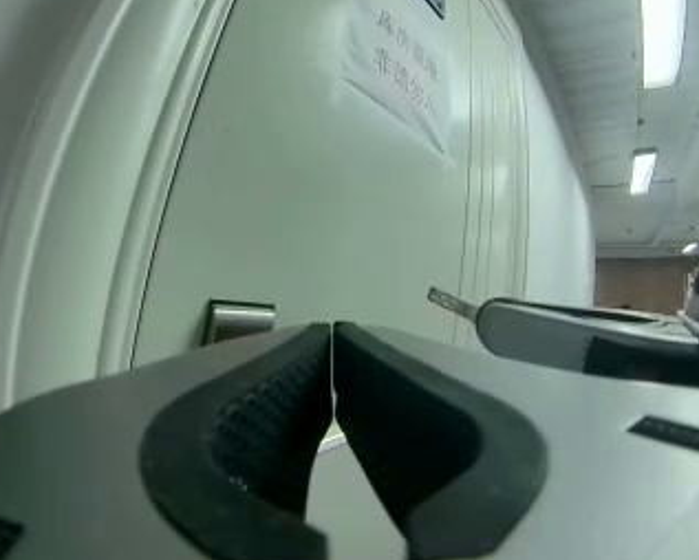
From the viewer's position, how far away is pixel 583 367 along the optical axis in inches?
5.17

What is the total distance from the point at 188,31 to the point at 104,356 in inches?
10.82

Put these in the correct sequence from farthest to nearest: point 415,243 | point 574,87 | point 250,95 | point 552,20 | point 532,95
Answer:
point 574,87, point 552,20, point 532,95, point 415,243, point 250,95

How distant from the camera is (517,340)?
0.155m

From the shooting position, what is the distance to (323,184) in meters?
0.365

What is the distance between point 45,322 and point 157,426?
0.200 metres

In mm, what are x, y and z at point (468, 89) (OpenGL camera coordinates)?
(281, 411, -644)

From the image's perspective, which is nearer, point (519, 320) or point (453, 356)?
point (453, 356)

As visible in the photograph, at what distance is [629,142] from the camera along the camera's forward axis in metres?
2.313

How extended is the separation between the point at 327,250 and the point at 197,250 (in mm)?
156

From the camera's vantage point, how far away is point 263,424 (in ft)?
0.274

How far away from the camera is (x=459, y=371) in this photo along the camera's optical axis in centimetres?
8.4

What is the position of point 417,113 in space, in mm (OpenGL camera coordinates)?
(119, 267, -495)

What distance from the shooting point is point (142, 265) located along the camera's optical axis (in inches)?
9.36

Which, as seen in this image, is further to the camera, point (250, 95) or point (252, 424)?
point (250, 95)

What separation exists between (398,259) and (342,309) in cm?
12.8

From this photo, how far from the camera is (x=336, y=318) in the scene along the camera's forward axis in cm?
41.4
